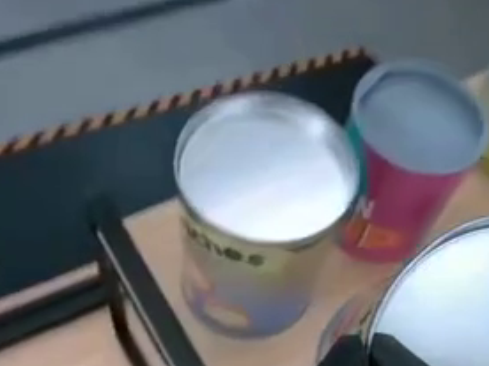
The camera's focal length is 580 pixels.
Grasp planning: width of the can at <264, 163>? Use a full sentence.
A gripper closing on the can at <264, 163> needs an opening of about 5.9cm.
Estimate how far from the lens the can at <264, 163> is. Use a full sentence.
The distance from the camera to the can at <264, 163> is 21.1cm.
